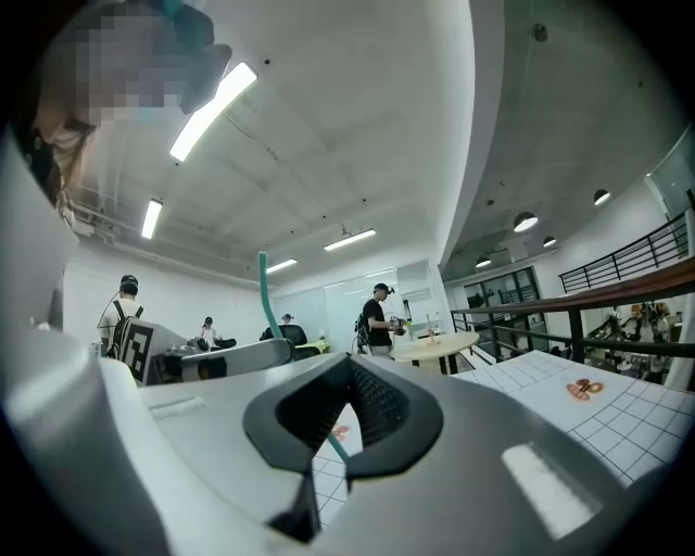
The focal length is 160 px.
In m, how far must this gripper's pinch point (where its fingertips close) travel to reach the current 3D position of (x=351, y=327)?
4.38

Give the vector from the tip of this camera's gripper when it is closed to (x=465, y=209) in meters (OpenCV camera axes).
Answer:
(1.346, -0.818, 1.498)

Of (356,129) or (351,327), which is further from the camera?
(351,327)

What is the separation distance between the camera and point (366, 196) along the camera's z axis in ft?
11.01

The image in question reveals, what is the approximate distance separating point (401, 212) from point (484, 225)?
2677 millimetres

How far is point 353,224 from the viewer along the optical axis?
4.00 meters

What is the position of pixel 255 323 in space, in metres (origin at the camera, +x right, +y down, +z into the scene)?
(-3.068, 1.573, 4.801)

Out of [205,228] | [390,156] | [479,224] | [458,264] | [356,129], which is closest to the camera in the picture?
[356,129]

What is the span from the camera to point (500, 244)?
4.26m

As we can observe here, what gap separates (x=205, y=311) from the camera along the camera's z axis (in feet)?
11.76

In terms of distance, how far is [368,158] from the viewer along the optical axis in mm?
2480

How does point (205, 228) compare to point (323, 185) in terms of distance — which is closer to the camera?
point (323, 185)

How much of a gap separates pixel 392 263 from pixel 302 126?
3438 millimetres

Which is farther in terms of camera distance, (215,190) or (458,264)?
(458,264)

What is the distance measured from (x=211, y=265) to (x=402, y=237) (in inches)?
210.36

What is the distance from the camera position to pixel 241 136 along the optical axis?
173.9 centimetres

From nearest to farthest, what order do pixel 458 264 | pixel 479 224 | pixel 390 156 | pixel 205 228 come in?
pixel 390 156, pixel 205 228, pixel 479 224, pixel 458 264

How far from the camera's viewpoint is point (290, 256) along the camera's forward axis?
16.875 feet

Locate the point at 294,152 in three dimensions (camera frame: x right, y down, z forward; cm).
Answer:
(-89.5, -198.3, 222.7)

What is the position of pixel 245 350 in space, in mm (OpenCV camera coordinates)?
(-91, 66, 122)

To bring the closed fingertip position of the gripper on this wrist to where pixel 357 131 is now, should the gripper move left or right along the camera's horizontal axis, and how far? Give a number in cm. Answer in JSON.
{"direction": "right", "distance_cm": 12.4}

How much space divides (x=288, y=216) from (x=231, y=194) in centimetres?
133.8

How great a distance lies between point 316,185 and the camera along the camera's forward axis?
293.6 cm

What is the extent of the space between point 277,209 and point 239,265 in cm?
255.7

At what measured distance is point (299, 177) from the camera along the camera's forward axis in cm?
268.6

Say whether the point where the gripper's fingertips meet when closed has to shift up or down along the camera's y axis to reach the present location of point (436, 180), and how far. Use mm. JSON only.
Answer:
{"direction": "up", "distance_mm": 1348}

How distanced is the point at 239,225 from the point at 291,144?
2.52 meters
